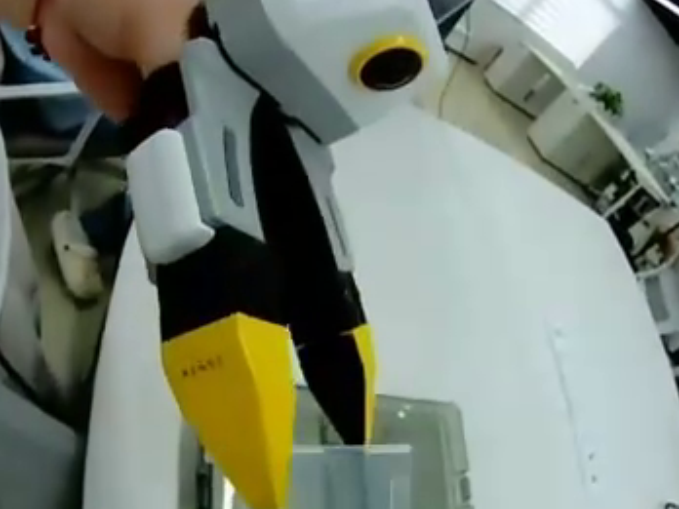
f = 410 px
Q: What's the distance from my viewpoint to the spot at pixel <625, 201> in centimetres? Round it.
A: 320 centimeters
Q: How much distance separates the camera from the spot at pixel <75, 482> in centimetres? Round it.
A: 21 centimeters
Q: I'm checking: the spot at pixel <71, 504> further than 40 centimeters from the camera?
A: no
Q: Which of the spot at pixel <482, 233> and the spot at pixel <492, 55> is the camera farther from?
A: the spot at pixel <492, 55>
Q: Estimate depth: the spot at pixel <26, 227>. I need it in centimetres. Round it.
A: 99 centimeters
Q: distance between the spot at pixel <71, 504> and the spot at pixel <492, 55> in centimetres? Round it.
A: 540 centimeters
Q: Tell me the distance from the camera to the spot at pixel <147, 147>. I need it in centimetres. Round it.
A: 9 centimeters
